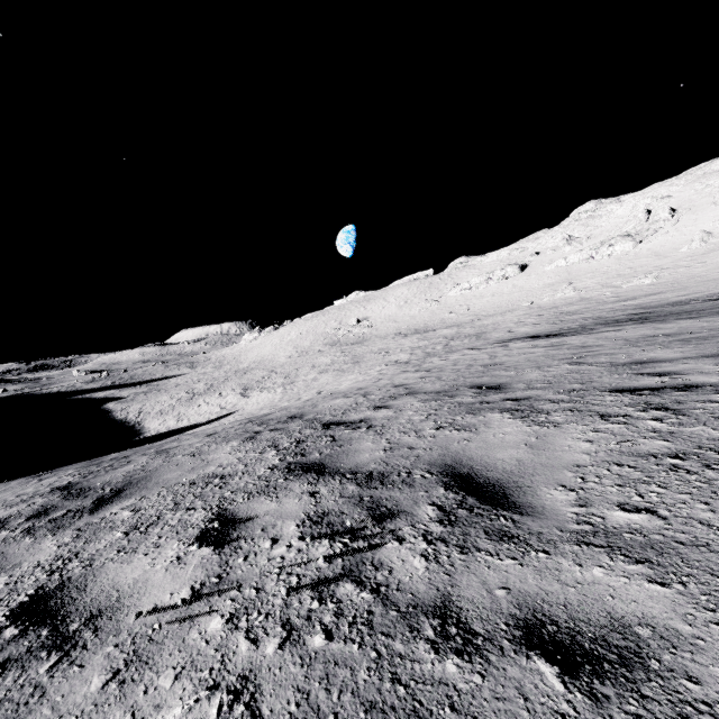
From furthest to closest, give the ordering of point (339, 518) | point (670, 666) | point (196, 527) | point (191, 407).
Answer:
point (191, 407)
point (196, 527)
point (339, 518)
point (670, 666)

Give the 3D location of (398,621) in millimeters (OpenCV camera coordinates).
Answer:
(165, 1119, 1534)

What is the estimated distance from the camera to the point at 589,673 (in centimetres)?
119

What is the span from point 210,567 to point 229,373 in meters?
60.2

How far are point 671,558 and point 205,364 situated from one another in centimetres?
8581

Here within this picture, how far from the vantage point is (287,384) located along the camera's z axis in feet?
124

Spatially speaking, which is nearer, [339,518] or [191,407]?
[339,518]

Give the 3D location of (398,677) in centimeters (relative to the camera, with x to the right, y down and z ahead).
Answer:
(14, 114, 128)

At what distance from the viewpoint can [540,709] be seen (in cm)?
110

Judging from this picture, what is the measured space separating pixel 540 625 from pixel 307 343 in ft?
218

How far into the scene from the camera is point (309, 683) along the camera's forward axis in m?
1.32

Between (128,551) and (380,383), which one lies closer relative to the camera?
(128,551)

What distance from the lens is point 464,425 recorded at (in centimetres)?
427

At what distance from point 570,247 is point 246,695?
65.1 meters

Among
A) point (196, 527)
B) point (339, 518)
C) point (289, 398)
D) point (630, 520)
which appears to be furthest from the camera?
point (289, 398)

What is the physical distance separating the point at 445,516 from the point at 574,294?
44941 millimetres

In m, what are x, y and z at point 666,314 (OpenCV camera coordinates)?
(13.80, -2.04, 16.14)

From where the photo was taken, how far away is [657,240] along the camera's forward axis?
42688mm

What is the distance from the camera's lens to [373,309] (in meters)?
71.6

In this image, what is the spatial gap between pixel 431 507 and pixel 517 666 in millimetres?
1230

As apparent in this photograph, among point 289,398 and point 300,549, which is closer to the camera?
point 300,549

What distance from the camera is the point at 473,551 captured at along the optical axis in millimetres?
1926

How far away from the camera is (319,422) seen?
641cm
